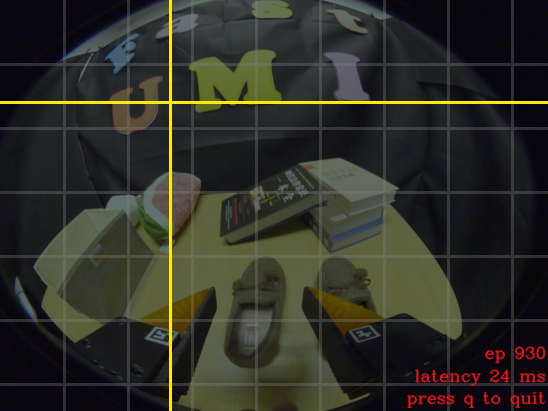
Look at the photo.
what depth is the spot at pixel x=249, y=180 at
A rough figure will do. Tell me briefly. 766 millimetres from the camera.
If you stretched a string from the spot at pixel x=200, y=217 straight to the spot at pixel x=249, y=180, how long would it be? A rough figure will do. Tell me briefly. 290 millimetres or so.
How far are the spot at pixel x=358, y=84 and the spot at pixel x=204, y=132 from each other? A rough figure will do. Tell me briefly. About 703 millimetres, straight-line.
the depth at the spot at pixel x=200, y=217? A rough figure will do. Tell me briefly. 572 millimetres, roughly.
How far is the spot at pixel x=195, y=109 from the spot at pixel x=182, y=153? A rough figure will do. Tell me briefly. That's roughly 227 millimetres.
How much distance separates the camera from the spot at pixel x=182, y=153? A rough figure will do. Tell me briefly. Close to 691 millimetres.
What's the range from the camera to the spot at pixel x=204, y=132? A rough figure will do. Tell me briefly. It's 656 millimetres away.
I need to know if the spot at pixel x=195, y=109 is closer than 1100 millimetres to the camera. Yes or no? Yes
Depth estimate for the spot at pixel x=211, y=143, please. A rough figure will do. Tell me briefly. Close to 680 millimetres.
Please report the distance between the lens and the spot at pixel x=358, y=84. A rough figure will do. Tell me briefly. It's about 543 millimetres away.
